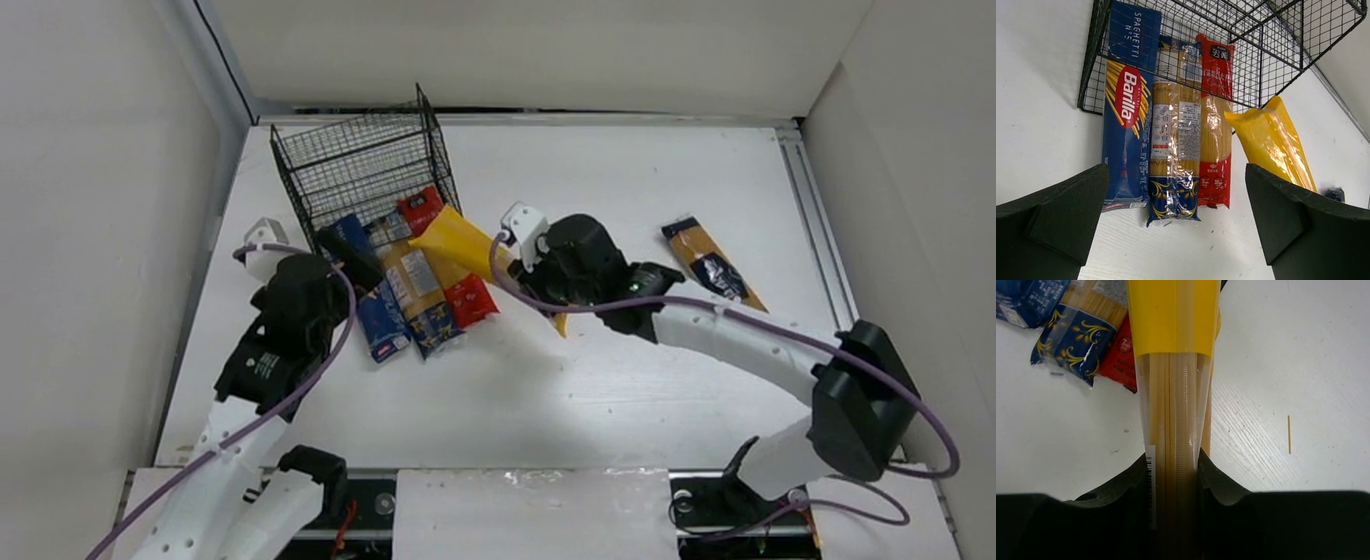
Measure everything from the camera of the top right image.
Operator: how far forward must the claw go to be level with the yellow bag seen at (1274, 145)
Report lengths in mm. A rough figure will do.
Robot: 85 millimeters
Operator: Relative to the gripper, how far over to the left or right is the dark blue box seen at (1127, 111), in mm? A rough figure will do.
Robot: left 63 millimeters
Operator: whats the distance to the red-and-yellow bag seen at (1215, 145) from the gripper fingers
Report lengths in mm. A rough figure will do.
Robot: 227 millimeters
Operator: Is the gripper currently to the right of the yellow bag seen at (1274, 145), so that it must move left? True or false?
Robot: false
